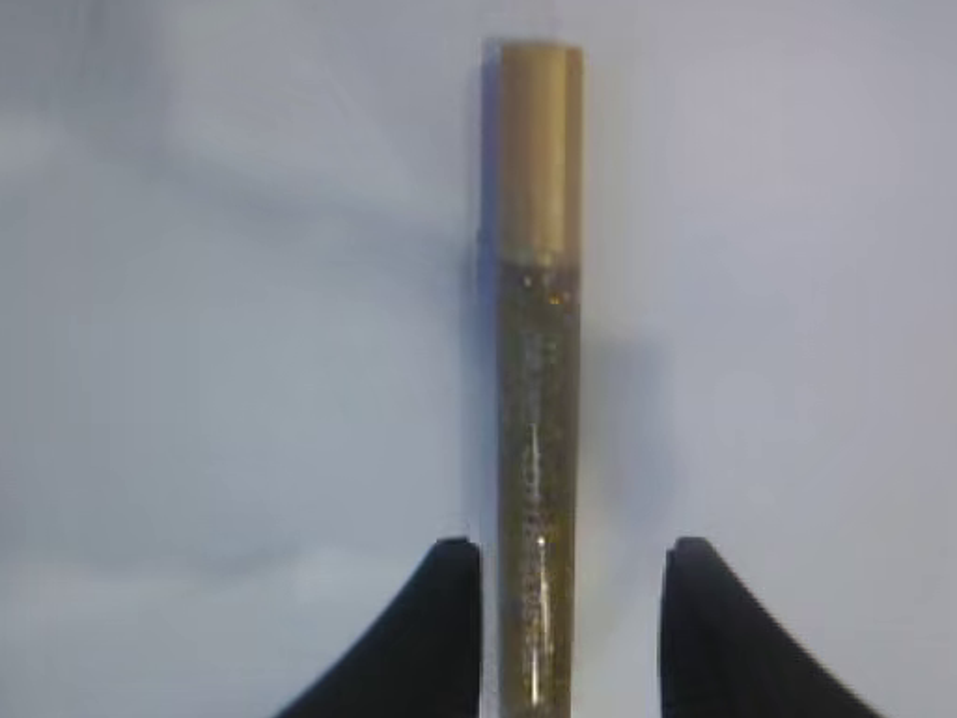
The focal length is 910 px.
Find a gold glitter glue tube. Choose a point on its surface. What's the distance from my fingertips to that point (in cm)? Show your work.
Where the fingertips would meet: at (574, 603), depth ≈ 12.0 cm
Gold glitter glue tube: at (538, 71), depth ≈ 13.4 cm
Forward = object depth - fingertip depth = 13.4 - 12.0 = 1.4 cm
Right of the fingertips ≈ -0.5 cm
Down from the fingertips ≈ -7.4 cm
Straight-line distance = sqrt(forward^2 + right^2 + down^2) = sqrt(1.4^2 + (-0.5)^2 + (-7.4)^2) = 7.5 cm
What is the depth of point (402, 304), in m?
0.152
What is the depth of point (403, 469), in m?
0.163
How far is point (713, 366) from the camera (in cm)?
16.2
